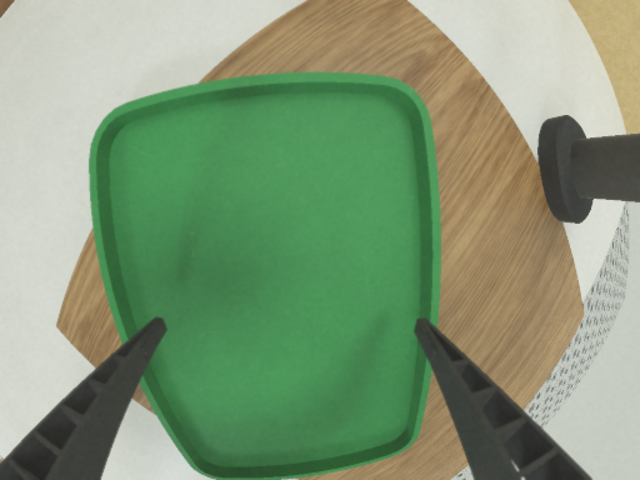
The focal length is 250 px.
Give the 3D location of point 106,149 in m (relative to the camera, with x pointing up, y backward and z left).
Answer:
(0.042, -0.082, 0.098)

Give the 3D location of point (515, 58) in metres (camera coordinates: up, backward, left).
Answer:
(0.144, -0.119, -0.155)

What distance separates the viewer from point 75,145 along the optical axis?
0.271 feet

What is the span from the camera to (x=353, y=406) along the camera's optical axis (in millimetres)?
124

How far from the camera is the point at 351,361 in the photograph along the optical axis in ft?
0.390

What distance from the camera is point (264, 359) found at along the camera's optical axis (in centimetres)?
11.1

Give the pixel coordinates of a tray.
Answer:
(275, 265)

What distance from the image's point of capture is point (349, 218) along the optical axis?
10.9 cm

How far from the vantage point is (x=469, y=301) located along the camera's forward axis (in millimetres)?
131

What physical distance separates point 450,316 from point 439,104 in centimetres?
12.0

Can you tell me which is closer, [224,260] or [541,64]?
[224,260]

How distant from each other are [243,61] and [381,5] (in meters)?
0.089

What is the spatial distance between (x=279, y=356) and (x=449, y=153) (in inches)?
5.32

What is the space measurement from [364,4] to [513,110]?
12.0 centimetres

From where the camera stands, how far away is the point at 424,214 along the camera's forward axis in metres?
0.110

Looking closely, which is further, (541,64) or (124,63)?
(541,64)

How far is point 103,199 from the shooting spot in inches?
3.23
